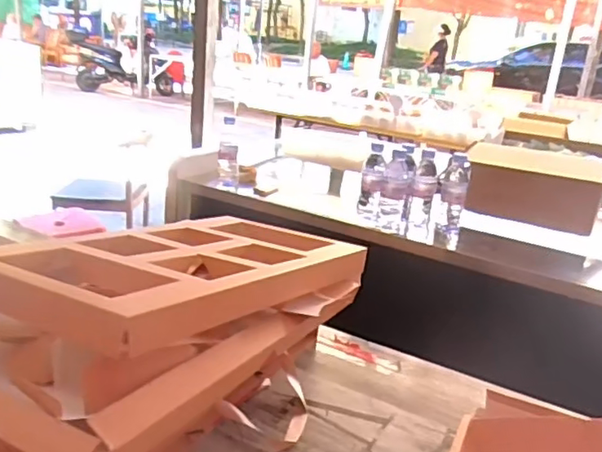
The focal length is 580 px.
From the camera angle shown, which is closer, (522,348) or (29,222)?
(522,348)

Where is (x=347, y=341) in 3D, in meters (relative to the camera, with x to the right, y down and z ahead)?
(0.082, 0.202, 1.021)

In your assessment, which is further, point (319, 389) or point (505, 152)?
point (505, 152)

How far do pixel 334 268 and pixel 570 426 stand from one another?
345 millimetres

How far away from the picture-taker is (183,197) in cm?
162.3

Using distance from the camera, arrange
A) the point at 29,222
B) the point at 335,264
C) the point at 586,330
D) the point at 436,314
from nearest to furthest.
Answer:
the point at 335,264 → the point at 586,330 → the point at 436,314 → the point at 29,222

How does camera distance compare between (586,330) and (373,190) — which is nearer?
(586,330)

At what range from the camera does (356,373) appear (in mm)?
935

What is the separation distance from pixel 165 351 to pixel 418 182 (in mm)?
964

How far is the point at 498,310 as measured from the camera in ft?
4.161

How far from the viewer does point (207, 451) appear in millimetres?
711

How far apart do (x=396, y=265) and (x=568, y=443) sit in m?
0.684

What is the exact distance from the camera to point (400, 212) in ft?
4.505

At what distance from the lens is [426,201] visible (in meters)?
1.368

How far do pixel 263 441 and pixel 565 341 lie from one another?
29.46 inches

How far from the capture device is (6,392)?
51.0cm

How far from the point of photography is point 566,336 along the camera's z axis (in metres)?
1.194

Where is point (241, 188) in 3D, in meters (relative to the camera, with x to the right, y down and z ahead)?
(-0.163, -0.103, 1.615)

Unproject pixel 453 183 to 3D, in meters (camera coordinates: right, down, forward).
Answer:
(0.348, -0.098, 1.336)

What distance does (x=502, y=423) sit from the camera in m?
0.715

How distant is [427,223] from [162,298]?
3.151 feet

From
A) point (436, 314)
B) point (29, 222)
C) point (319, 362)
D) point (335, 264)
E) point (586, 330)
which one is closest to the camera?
point (335, 264)

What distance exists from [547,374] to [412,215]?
0.446 metres
